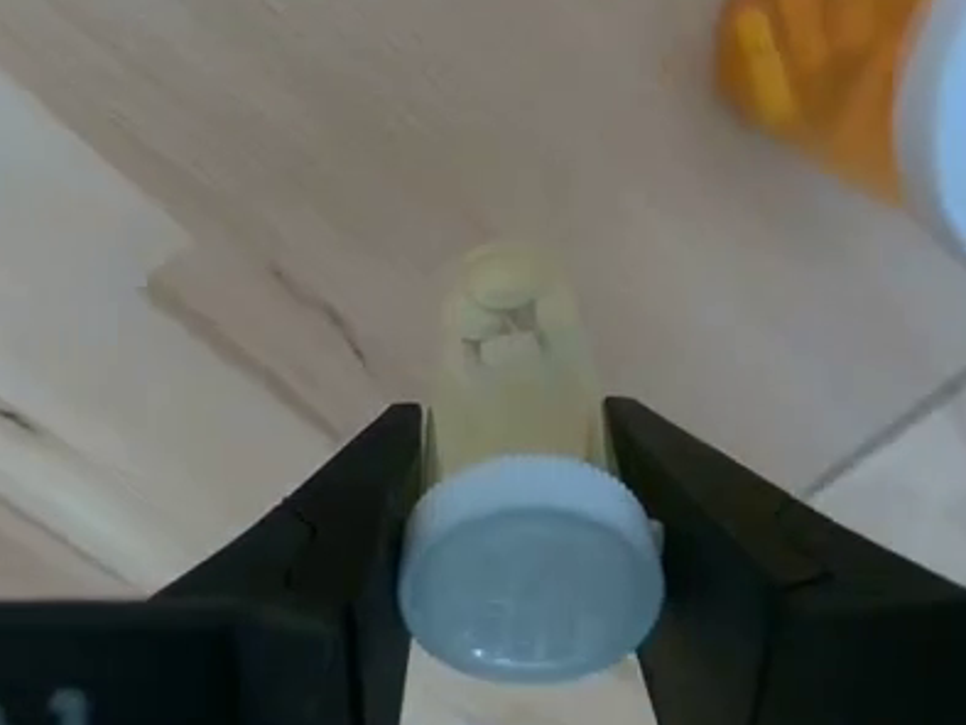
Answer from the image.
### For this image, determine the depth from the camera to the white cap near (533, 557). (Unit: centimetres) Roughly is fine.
7 centimetres

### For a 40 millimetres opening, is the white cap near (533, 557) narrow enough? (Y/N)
Y

